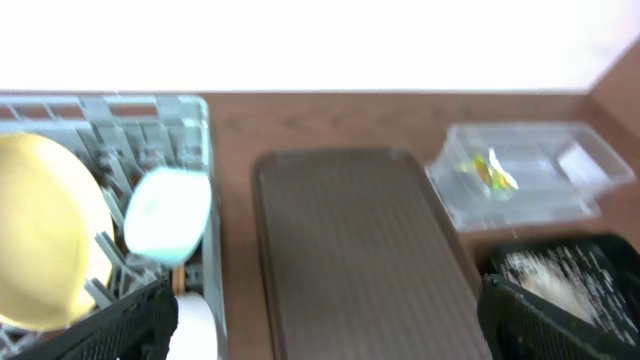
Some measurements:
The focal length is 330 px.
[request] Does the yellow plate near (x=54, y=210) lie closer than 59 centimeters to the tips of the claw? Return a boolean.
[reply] true
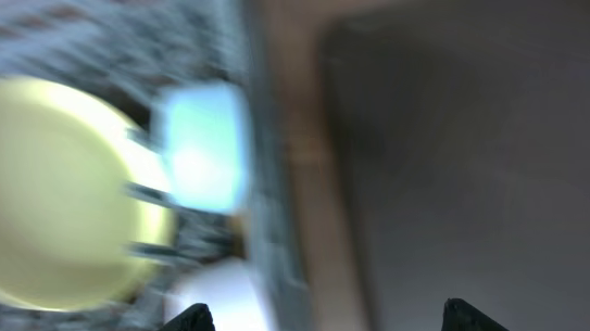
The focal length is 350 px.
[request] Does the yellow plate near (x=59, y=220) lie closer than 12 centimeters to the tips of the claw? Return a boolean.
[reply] false
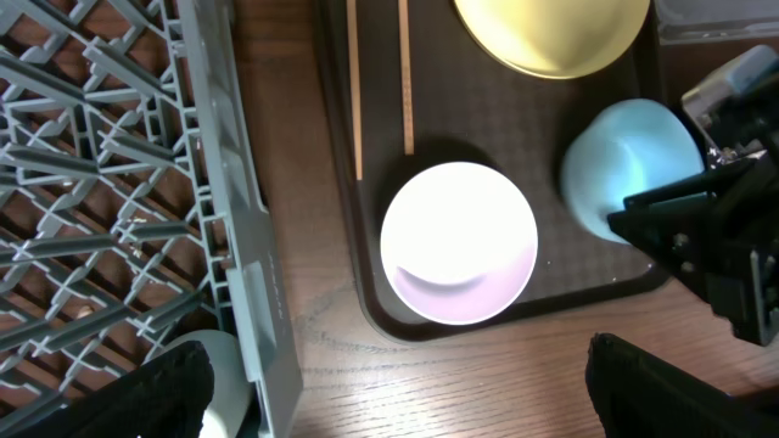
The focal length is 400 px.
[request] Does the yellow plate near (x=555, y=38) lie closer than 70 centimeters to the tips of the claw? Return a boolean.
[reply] true
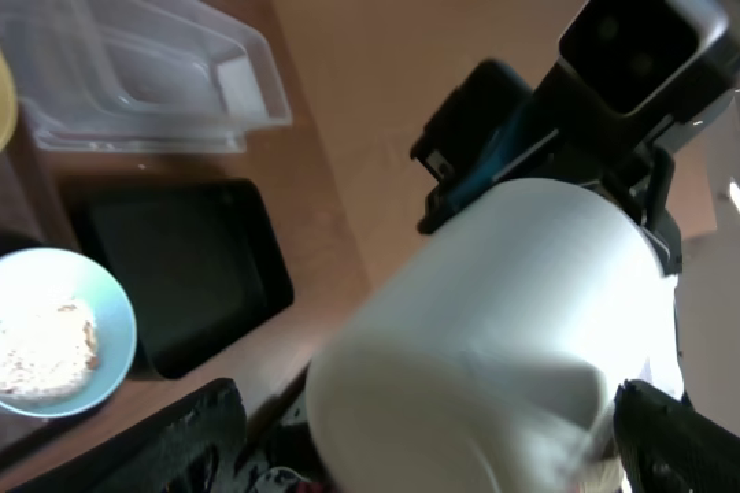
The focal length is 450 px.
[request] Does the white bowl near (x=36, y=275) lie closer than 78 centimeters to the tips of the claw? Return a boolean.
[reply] true
